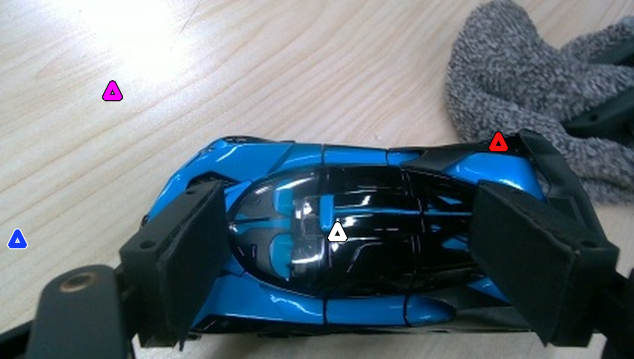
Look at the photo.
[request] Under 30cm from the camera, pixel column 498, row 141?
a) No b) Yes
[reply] b) Yes
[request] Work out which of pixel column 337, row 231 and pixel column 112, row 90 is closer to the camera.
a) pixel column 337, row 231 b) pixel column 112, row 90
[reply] a) pixel column 337, row 231
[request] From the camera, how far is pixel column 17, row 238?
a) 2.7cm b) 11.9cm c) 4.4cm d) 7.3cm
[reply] b) 11.9cm
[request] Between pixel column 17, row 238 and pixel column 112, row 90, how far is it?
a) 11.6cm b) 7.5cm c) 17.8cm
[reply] b) 7.5cm
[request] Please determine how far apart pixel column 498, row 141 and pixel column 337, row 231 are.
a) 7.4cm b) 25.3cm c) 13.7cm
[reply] a) 7.4cm
